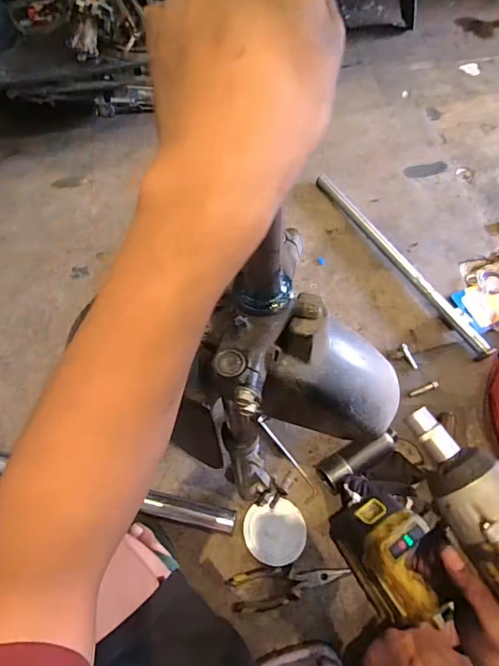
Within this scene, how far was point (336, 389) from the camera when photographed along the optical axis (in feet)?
1.384

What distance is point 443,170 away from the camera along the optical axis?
1089 millimetres

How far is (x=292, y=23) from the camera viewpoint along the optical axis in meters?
0.156

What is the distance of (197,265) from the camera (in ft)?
0.551

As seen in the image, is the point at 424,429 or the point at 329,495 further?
the point at 329,495

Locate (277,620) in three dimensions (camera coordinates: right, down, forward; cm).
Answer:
(4.0, 44.3, 66.5)

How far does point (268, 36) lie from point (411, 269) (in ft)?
2.730

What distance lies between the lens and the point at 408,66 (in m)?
1.258

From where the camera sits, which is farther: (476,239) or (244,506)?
(476,239)

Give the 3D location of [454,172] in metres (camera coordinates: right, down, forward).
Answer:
(0.501, -0.395, 1.081)

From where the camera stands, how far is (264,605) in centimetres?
67.3

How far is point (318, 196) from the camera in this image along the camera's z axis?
1.031m

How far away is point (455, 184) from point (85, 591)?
44.50 inches

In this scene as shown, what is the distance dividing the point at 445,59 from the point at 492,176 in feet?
1.538

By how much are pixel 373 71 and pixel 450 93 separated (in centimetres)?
22.4

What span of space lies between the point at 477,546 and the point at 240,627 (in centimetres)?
50.8

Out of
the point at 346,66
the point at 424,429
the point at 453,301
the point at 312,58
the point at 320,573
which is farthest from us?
the point at 346,66

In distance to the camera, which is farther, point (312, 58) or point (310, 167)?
point (310, 167)

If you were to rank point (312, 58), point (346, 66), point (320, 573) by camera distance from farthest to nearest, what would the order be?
point (346, 66) > point (320, 573) > point (312, 58)

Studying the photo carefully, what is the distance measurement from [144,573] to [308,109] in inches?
15.28

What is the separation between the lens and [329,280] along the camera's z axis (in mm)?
942

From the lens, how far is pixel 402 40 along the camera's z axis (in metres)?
1.336

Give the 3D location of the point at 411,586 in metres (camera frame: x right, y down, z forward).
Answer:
(0.147, 0.233, 0.409)
